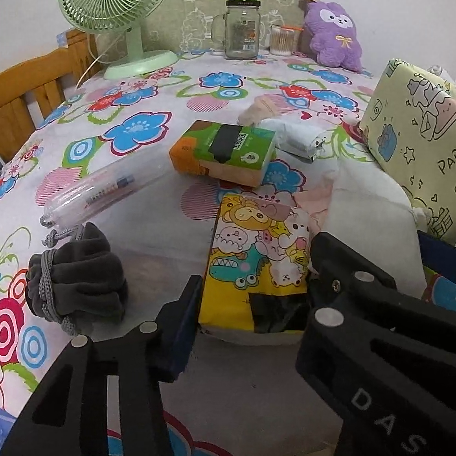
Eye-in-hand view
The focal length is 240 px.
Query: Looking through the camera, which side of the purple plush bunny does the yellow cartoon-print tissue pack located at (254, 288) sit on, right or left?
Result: left
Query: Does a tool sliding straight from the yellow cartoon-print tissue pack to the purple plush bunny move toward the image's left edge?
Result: no
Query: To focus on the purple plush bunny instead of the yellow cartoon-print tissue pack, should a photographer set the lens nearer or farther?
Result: farther
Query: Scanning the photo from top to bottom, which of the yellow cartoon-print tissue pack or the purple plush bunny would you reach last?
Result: the yellow cartoon-print tissue pack
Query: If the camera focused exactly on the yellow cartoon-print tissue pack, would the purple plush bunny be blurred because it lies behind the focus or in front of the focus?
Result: behind the focus
